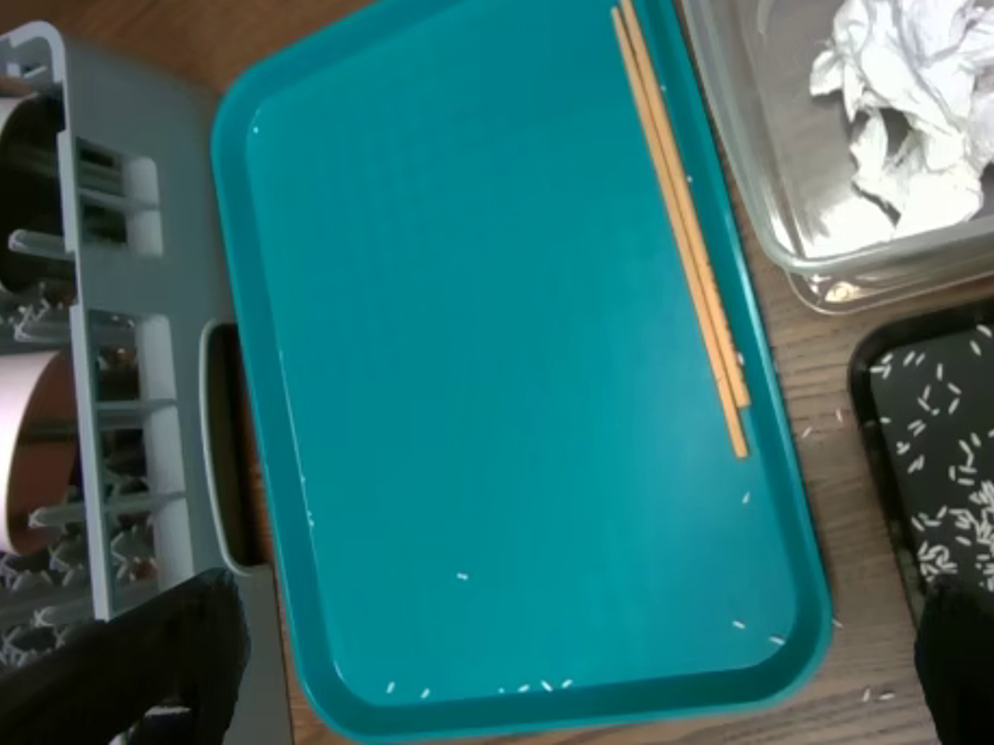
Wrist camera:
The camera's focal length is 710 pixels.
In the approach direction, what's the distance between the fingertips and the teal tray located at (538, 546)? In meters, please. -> It's 0.224 m.
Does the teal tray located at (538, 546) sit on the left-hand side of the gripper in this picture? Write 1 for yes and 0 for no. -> 1
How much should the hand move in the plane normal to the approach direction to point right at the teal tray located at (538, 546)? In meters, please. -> Shift 0.023 m to the left and 0.177 m down.
